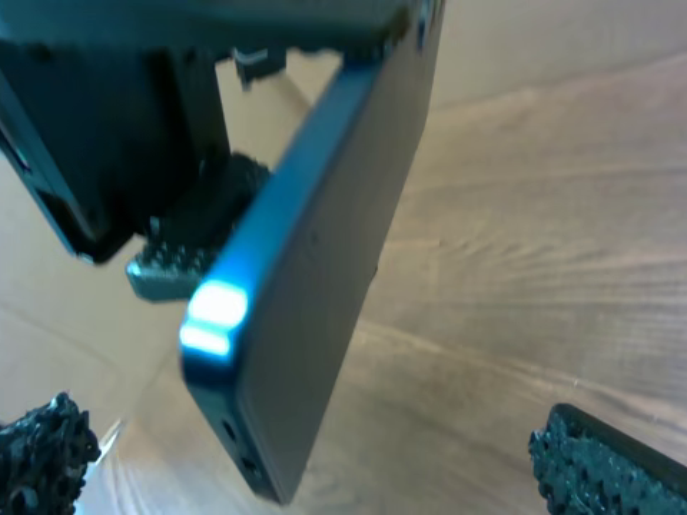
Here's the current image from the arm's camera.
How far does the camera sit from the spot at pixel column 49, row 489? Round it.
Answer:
8 cm or so.
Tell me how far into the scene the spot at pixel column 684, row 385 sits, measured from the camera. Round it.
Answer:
32 cm.
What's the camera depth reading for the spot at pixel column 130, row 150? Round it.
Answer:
The camera is 14 cm from the spot at pixel column 130, row 150.
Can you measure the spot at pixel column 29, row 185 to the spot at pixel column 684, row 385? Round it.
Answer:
38 cm
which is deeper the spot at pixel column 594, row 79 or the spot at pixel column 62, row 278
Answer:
The spot at pixel column 62, row 278 is further away.
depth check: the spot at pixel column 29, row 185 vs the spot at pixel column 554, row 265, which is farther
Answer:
Farther: the spot at pixel column 554, row 265
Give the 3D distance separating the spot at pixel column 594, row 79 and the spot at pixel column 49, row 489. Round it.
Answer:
64 cm or so.
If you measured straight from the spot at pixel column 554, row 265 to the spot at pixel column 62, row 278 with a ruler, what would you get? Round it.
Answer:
roughly 72 cm
